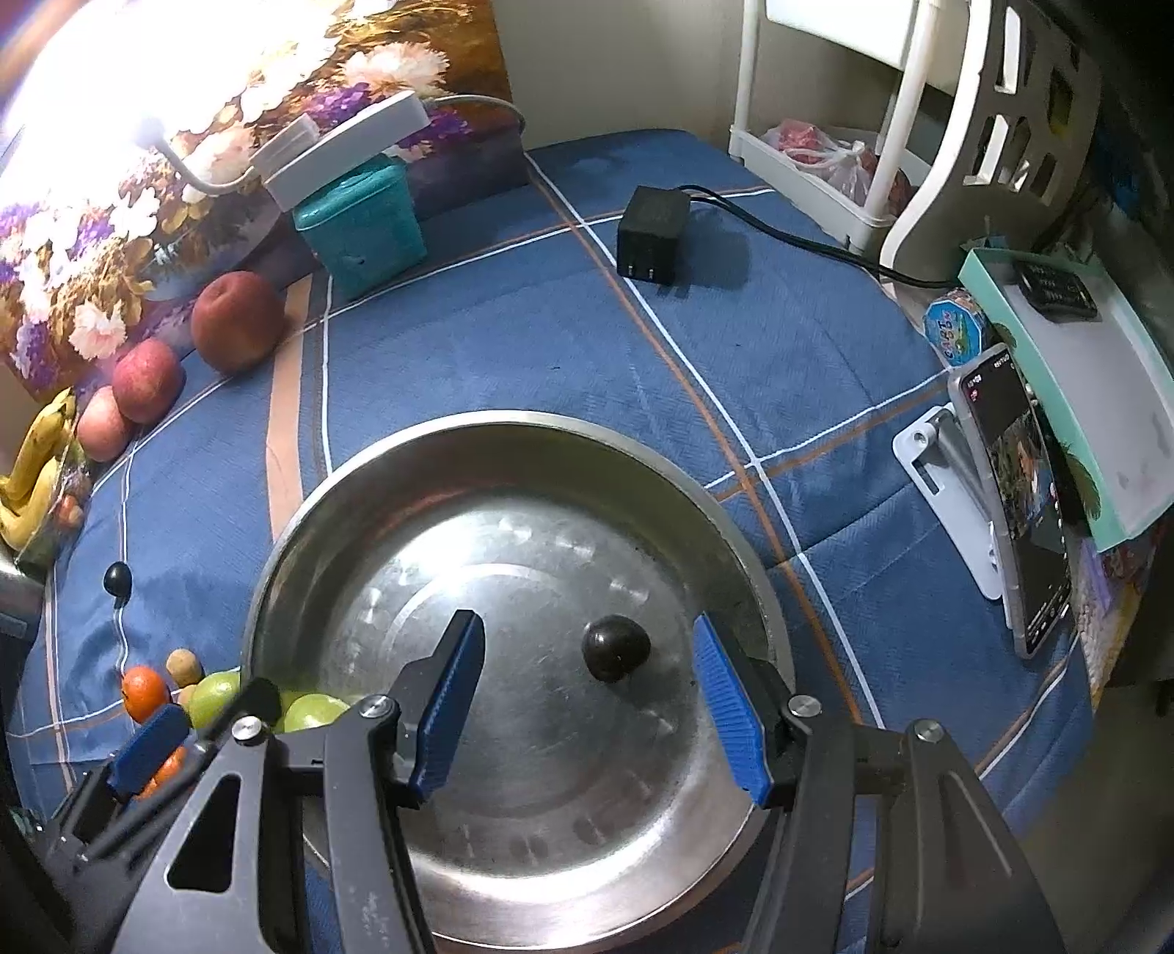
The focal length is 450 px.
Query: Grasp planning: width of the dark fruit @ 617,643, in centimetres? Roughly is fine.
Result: 3 centimetres
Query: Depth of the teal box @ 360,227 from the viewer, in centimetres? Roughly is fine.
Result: 23 centimetres
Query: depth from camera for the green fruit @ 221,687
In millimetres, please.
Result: 155 millimetres
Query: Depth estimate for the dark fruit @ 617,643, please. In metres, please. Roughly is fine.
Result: 0.17 metres
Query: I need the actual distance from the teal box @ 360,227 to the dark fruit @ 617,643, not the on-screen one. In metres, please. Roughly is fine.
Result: 0.30 metres
